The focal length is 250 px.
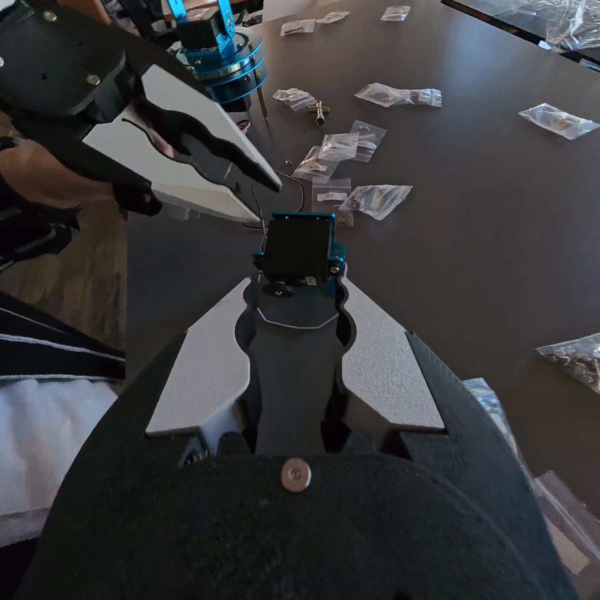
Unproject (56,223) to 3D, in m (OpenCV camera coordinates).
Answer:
(-0.211, -0.066, 0.219)

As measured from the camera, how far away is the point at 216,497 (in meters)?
0.047

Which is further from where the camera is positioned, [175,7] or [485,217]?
[175,7]

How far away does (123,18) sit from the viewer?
309.7cm

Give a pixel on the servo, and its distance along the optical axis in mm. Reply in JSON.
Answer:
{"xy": [298, 247], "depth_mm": 154}

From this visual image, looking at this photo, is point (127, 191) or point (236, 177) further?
point (236, 177)

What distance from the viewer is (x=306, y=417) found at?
0.536 ft

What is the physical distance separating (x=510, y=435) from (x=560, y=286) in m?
0.119

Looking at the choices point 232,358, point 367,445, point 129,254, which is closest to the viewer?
point 367,445

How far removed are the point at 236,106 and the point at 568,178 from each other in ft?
1.193

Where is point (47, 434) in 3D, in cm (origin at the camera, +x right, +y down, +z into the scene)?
(-13.9, 7.4, 13.9)

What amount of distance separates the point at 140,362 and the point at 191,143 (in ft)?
0.555

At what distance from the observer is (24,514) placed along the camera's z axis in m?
0.121

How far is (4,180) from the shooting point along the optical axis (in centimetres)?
17.9

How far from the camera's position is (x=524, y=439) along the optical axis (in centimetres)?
14.4

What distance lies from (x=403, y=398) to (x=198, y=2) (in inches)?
104.20

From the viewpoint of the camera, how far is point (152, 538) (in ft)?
0.139

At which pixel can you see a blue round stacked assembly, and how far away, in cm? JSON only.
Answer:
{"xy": [227, 65], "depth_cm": 25.8}

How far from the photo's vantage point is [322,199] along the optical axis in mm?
253

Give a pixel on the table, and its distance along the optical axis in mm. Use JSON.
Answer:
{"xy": [471, 227], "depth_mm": 218}

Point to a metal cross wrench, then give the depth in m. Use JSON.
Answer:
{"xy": [319, 112], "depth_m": 0.319}
